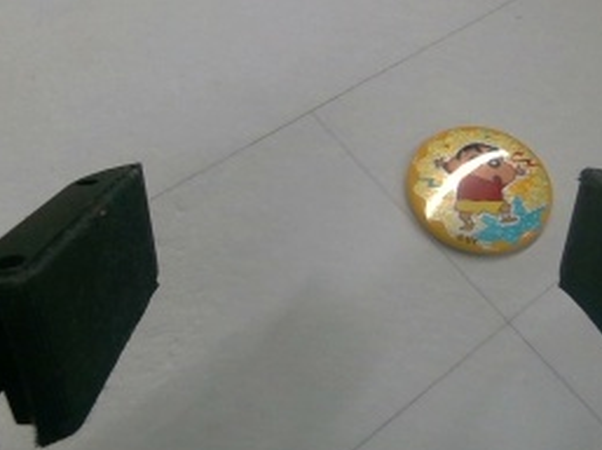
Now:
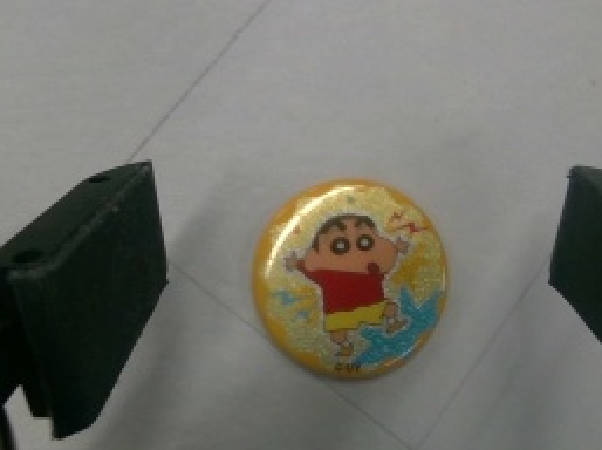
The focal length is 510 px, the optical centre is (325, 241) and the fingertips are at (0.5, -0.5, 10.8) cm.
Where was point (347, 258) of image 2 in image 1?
[480, 169]
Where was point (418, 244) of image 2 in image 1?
[531, 173]
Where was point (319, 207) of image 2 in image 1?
[464, 135]
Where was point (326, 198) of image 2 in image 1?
[470, 132]
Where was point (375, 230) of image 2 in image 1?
[502, 158]
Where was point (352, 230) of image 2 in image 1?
[486, 154]
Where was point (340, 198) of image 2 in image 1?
[479, 134]
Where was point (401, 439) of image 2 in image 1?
[498, 309]
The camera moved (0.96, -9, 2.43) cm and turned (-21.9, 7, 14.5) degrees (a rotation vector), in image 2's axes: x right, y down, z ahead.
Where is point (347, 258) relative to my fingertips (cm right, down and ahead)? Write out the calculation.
In image 1: (480, 169)
Lens distortion: small
Without the rotation = (480, 169) rotated by (21.9, -7, -14.5) degrees = (380, -81)
Shift in y = -81 − 258 = -339 px
Pixels from centre = -81 − 241 = -322 px
Depth = (focal length × move down − pixels from centre × move ahead) ÷ shift = (510 × (-9) − (-322) × 2.43) ÷ (-339) = (-4590 − (-782.46)) ÷ (-339) = -3807.54 ÷ (-339) = 11.2 cm
Right of the camera = (x − centre x) × depth ÷ focal length = (347 − 325) × 11.2 ÷ 510 = 0.5 cm
Down from the camera = (y − centre y) × depth ÷ focal length = (258 − 241) × 11.2 ÷ 510 = 0.4 cm
Offset = (right, down, depth) − fingertips = (0.5, 0.4, 11.2) − (0.5, -0.5, 10.8) = (0.0, 0.9, 0.4) cm
Between the fingers? yes
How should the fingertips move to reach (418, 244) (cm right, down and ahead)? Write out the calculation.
In image 1: (531, 173)
Lens distortion: small
Without the rotation = (531, 173) rotated by (21.9, -7, -14.5) degrees = (435, -88)
Shift in y = -88 − 244 = -332 px
Pixels from centre = -88 − 241 = -329 px
Depth = (focal length × move down − pixels from centre × move ahead) ÷ shift = (510 × (-9) − (-329) × 2.43) ÷ (-332) = (-4590 − (-799.47)) ÷ (-332) = -3790.53 ÷ (-332) = 11.4 cm
Right of the camera = (x − centre x) × depth ÷ focal length = (418 − 325) × 11.4 ÷ 510 = 2.1 cm
Down from the camera = (y − centre y) × depth ÷ focal length = (244 − 241) × 11.4 ÷ 510 = 0.1 cm
Offset = (right, down, depth) − fingertips = (2.1, 0.1, 11.4) − (0.5, -0.5, 10.8) = (1.6, 0.6, 0.6) cm
Between the fingers? yes
